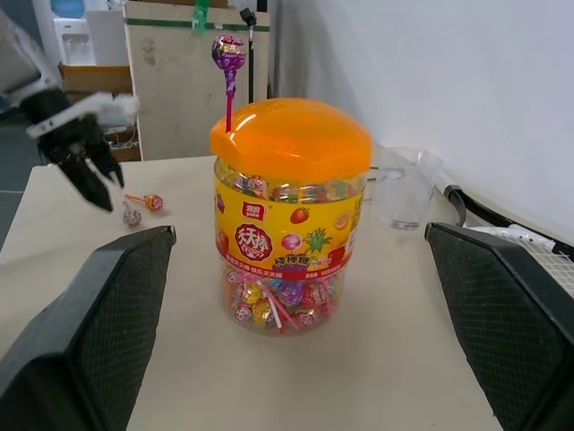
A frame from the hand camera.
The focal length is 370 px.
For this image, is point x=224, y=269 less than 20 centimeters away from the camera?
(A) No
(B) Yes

(A) No

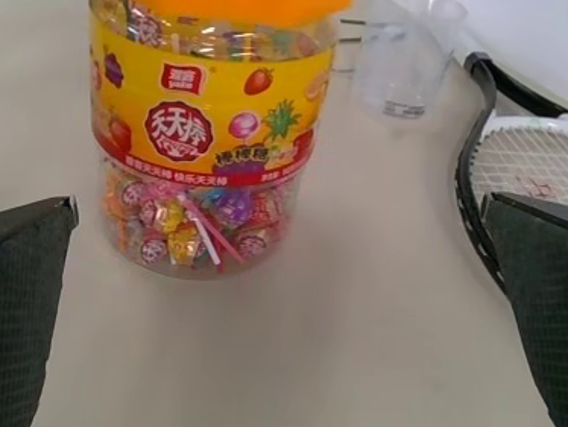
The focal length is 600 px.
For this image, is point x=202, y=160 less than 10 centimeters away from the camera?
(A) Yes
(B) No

(B) No

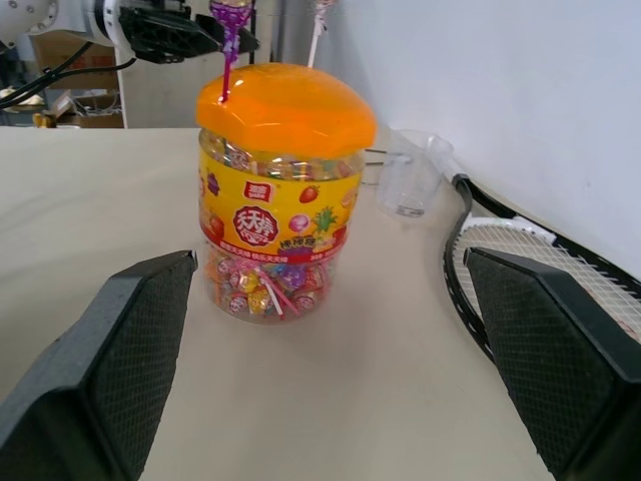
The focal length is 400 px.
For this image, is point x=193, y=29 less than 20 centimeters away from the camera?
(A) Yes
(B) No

(B) No

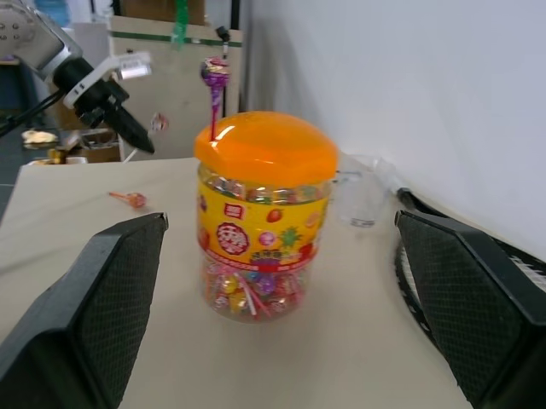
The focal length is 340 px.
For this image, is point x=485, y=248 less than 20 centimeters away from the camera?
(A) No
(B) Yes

(B) Yes

